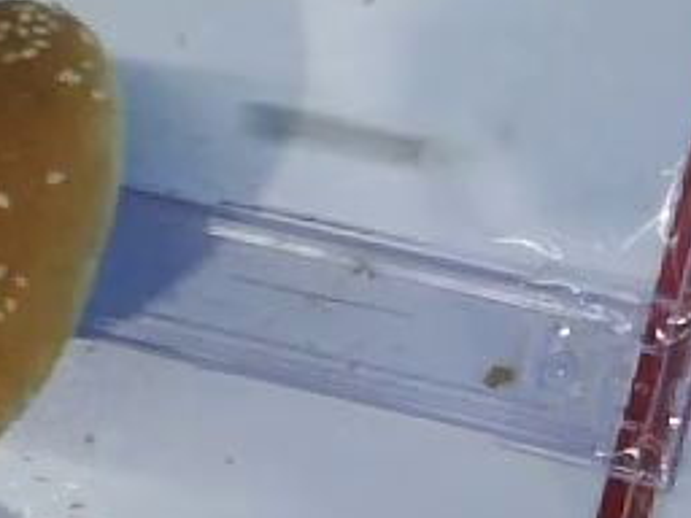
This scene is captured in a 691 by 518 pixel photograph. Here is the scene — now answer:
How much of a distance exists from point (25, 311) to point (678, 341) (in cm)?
14.2

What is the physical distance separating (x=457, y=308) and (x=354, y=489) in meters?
0.045

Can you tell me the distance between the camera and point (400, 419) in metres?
0.282

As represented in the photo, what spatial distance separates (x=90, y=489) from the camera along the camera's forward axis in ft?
0.939

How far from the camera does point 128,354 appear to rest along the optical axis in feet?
0.926

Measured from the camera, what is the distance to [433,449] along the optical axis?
28.2 centimetres

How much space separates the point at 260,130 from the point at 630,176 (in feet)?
0.253

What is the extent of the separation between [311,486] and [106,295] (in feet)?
0.199

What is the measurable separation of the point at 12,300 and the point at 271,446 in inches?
3.86

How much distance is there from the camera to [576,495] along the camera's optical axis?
11.09 inches

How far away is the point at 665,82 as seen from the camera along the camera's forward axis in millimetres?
272

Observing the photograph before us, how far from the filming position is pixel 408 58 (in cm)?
27.3

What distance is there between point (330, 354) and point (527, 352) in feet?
0.136

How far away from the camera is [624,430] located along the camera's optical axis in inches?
11.02

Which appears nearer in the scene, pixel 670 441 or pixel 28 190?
pixel 28 190

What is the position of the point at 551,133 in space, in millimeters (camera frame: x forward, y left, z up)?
(274, -42, 26)

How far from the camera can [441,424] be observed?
0.923 feet

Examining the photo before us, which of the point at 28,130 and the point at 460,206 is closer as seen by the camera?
the point at 28,130

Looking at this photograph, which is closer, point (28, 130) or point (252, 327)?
point (28, 130)

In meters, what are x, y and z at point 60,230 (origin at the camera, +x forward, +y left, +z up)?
(0.199, 0.043, 0.004)

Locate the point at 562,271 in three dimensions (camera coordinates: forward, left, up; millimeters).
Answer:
(277, -45, -3)
